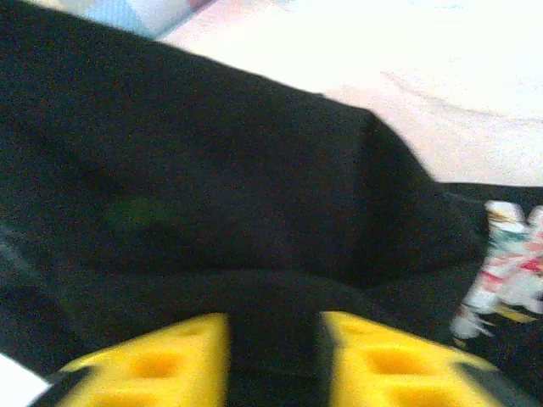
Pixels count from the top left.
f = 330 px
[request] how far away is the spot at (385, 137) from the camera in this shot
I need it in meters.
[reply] It's 0.118 meters away.
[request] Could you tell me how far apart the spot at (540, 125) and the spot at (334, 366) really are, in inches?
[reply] About 12.6 inches, straight-line.
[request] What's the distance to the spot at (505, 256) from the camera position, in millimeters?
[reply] I'd estimate 224 millimeters.
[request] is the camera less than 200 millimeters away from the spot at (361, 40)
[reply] No
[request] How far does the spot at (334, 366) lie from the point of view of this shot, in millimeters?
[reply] 68 millimeters.
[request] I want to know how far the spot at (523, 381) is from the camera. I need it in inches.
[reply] Estimated at 7.1 inches.
